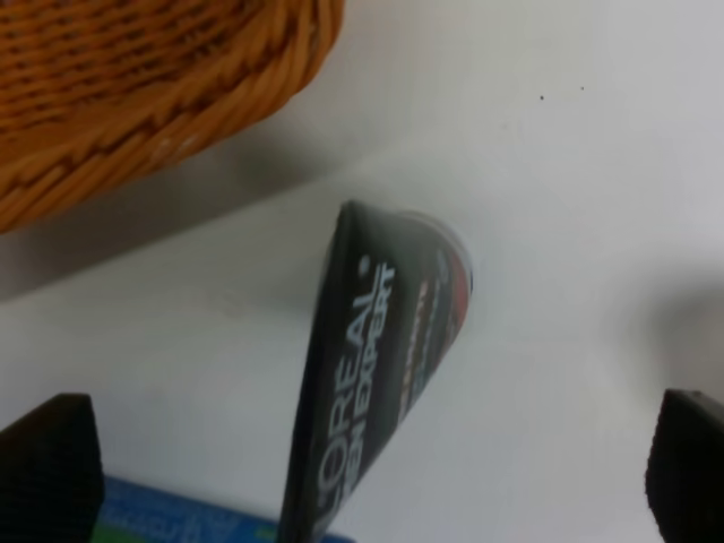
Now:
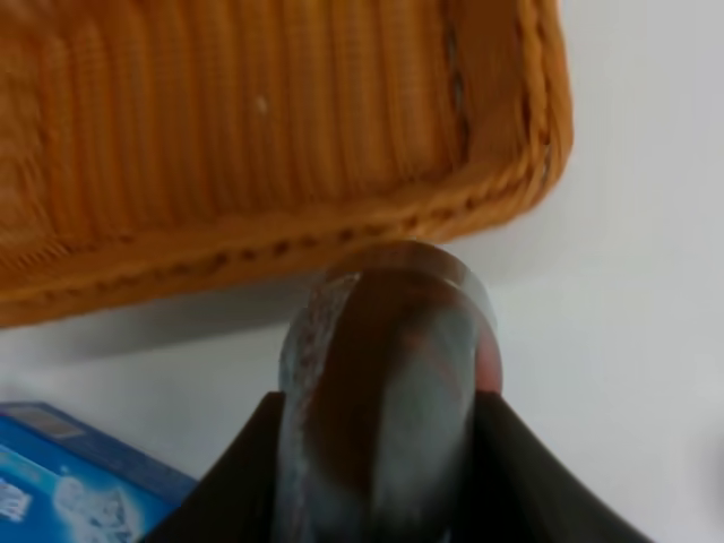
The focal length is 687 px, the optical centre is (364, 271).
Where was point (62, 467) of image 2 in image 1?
out of view
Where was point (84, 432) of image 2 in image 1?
out of view
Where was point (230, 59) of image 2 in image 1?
out of view
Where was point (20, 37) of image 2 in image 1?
out of view
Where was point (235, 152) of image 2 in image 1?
out of view
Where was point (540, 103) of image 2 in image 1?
out of view
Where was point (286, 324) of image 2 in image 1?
[99, 267]
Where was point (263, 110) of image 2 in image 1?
out of view
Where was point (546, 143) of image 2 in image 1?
out of view
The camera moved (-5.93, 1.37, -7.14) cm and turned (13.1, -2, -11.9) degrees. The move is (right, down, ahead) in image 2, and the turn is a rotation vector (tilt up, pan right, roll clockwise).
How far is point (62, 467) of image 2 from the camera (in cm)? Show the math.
Same point in image 1: out of view, so can't triangulate
Estimated depth ≈ 31.7 cm
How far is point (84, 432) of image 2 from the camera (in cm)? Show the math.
Same point in image 1: out of view, so can't triangulate
Estimated depth ≈ 34.7 cm
